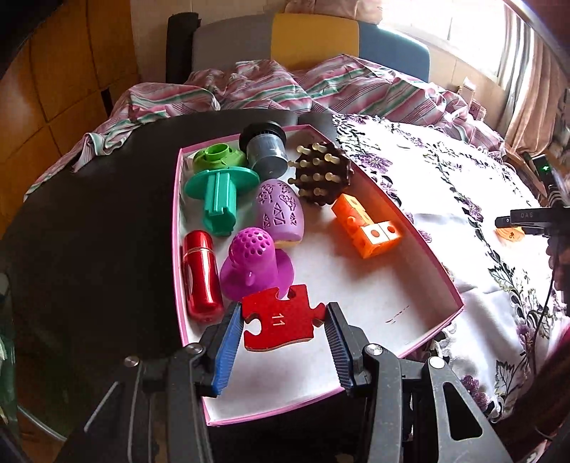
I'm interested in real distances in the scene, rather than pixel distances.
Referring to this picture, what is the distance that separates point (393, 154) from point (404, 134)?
0.142 metres

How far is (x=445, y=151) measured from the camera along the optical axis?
0.367 metres

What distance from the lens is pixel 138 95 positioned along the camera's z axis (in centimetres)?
44.5

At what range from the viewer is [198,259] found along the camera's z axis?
152mm

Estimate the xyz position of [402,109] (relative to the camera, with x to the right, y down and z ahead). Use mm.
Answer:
(361, -420, 487)

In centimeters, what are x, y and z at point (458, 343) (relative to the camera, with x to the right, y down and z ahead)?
(15.1, 8.1, 13.0)

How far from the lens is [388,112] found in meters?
0.511

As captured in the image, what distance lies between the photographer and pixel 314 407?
11.7 cm

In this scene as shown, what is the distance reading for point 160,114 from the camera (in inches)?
16.72

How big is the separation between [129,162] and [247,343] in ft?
1.299

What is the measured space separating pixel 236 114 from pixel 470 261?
501 mm

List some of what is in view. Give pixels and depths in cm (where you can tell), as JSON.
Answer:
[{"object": "chair", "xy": [306, 39]}, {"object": "dark round table", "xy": [89, 214]}, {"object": "pink-rimmed box", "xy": [441, 271], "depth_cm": 13.9}, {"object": "brown pegged ball", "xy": [320, 175], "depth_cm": 18.7}, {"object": "magenta perforated cone", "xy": [254, 264], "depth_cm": 13.8}, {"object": "red cylinder", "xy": [199, 274], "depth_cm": 14.6}]

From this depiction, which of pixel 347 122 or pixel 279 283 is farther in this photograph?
pixel 347 122

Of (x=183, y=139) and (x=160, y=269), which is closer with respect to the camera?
(x=160, y=269)

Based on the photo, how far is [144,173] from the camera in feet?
0.918

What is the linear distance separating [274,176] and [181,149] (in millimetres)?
139

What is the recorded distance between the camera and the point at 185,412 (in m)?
0.045

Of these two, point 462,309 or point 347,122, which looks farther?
point 347,122
